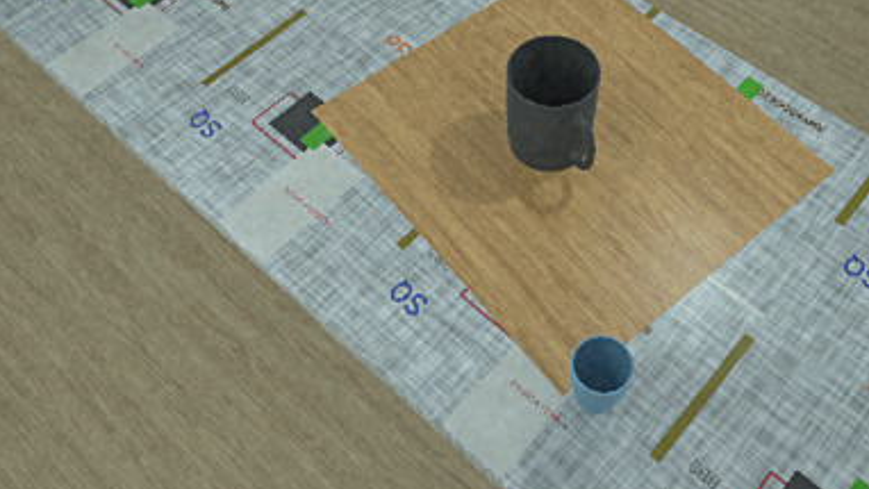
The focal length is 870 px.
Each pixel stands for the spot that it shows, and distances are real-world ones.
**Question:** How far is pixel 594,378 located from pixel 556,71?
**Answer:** About 334 millimeters.

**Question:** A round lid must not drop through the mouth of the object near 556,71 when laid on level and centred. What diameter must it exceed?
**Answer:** About 93 millimeters.

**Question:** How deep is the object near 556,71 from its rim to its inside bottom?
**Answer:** About 112 millimeters.

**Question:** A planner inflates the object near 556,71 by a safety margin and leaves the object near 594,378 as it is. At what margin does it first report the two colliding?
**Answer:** About 198 millimeters.

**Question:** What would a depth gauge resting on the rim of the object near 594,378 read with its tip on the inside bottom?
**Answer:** About 77 millimeters.

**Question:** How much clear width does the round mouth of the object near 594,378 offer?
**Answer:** About 51 millimeters.

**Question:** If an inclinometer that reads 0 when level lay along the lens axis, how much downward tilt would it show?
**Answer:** About 61 deg.

